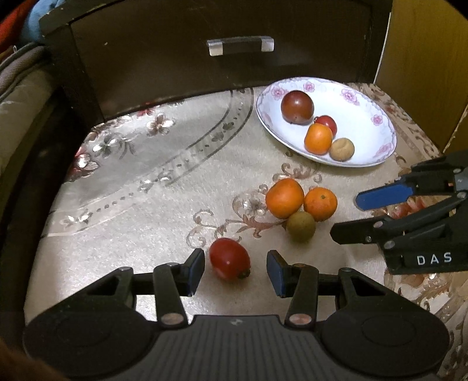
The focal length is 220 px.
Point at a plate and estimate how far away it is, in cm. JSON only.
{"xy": [361, 121], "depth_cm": 25.3}
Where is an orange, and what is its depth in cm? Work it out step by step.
Location: (285, 197)
Edges: (270, 212), (299, 184)
Size in pixels = sqrt((299 - 270)^2 + (212 - 184)^2) = 40 px
Real size: about 3.4 cm
Distance from the camera = focal length * real size / size in pixels = 220 * 3.4 / 40 = 18.7 cm
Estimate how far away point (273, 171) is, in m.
0.227
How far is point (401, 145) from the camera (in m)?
0.241
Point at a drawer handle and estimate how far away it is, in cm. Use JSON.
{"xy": [252, 44], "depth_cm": 23.4}
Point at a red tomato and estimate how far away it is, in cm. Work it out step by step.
Location: (230, 258)
Edges: (226, 238), (233, 279)
Size in pixels = sqrt((233 - 226)^2 + (279 - 238)^2) = 42 px
Real size: about 3.0 cm
Distance from the camera = focal length * real size / size in pixels = 220 * 3.0 / 42 = 15.7 cm
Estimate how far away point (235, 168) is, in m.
0.230
